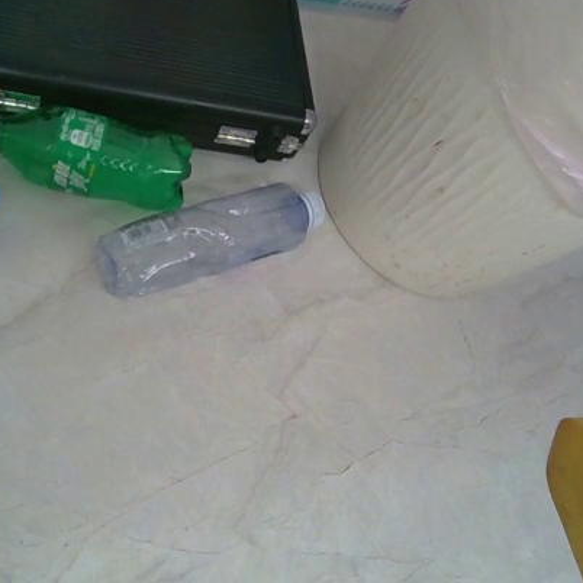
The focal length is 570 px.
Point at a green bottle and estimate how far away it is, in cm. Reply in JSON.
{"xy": [65, 148], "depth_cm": 38.7}
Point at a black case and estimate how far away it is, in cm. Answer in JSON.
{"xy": [68, 3], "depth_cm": 43.4}
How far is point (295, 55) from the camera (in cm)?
49.9
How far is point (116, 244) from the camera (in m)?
0.38
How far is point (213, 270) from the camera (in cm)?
41.5
